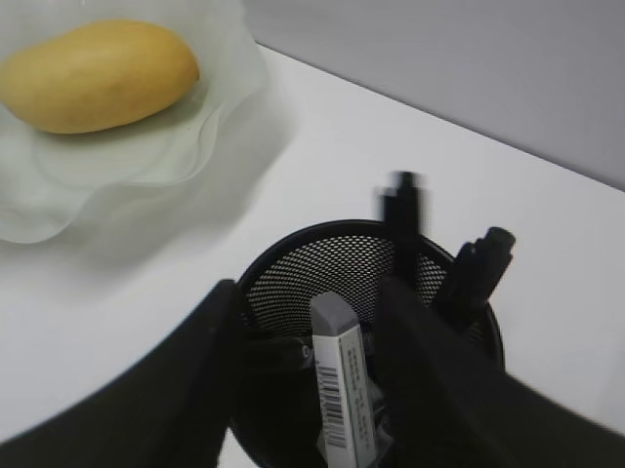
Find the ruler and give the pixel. not visible
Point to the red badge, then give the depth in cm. no red badge visible
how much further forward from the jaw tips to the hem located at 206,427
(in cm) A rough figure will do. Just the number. no hem visible
